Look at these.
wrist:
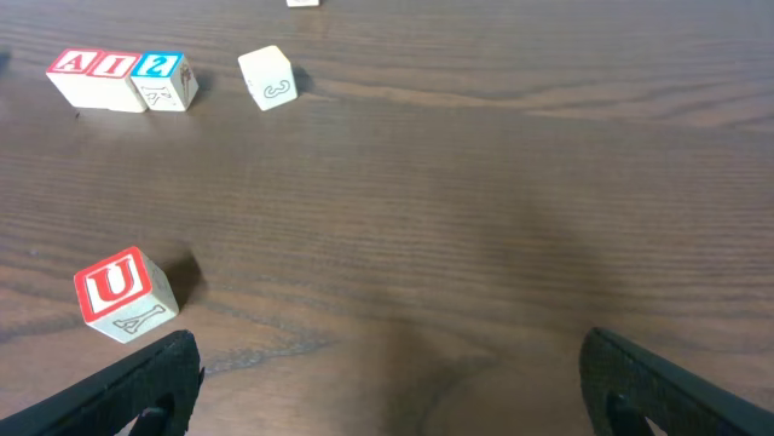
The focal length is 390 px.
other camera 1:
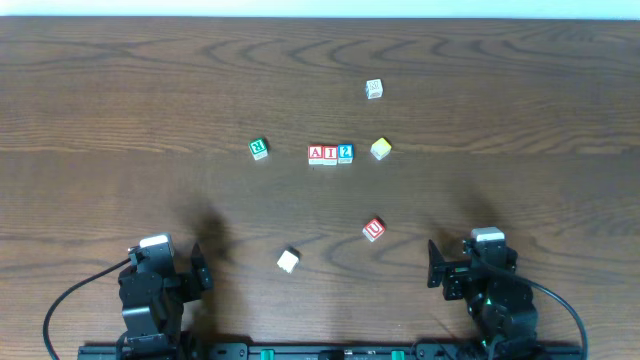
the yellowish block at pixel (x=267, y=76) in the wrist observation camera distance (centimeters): 27.6
